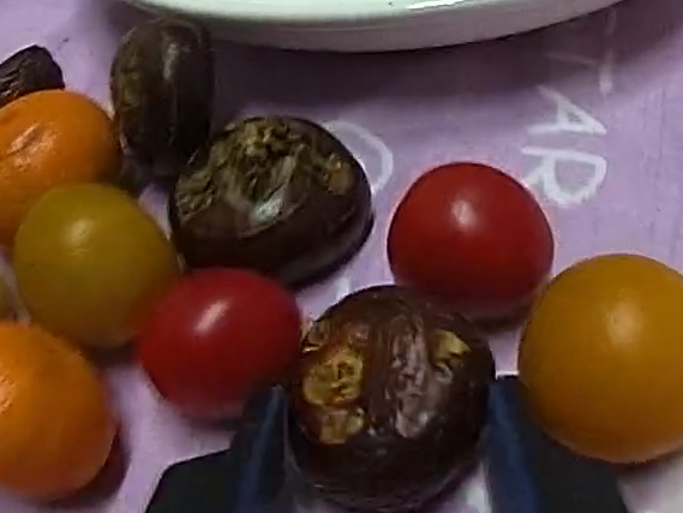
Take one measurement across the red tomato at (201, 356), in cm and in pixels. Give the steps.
Real size ≈ 3.2 cm
Edges: (161, 397), (277, 281)
Size in the image = √((277 − 161)² + (397 − 281)²) = 164 px
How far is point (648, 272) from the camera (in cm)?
11.9
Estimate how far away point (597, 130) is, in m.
0.18
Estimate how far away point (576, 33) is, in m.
0.20
